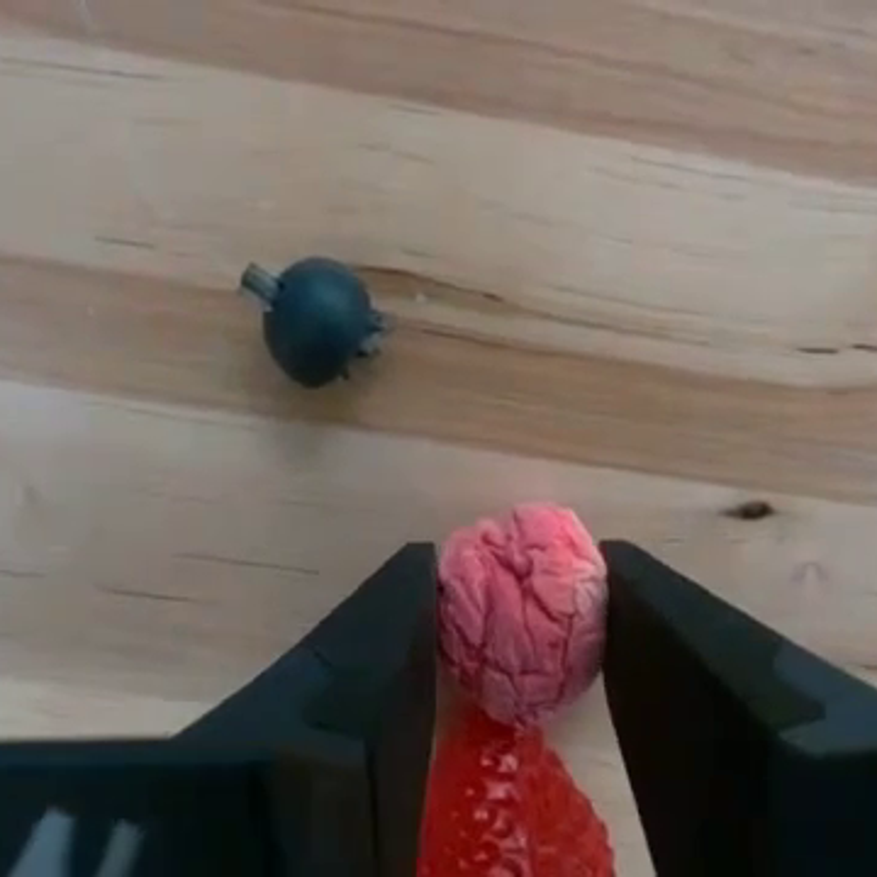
Starting your eye at the small dark blue berry at (x=317, y=320) in the image and moving it to the bumpy pink berry at (x=522, y=605), does your gaze move right or left? Answer: Right
To shift a digital zoom from framing the bumpy pink berry at (x=522, y=605) to framing the small dark blue berry at (x=317, y=320), which horizontal direction must the view pan in the image, left or right? Answer: Left
Treating the image as a 2D array with row 0 at the bottom, is the small dark blue berry at (x=317, y=320) in a higher-numbered row than the bumpy pink berry at (x=522, y=605)? Answer: Yes
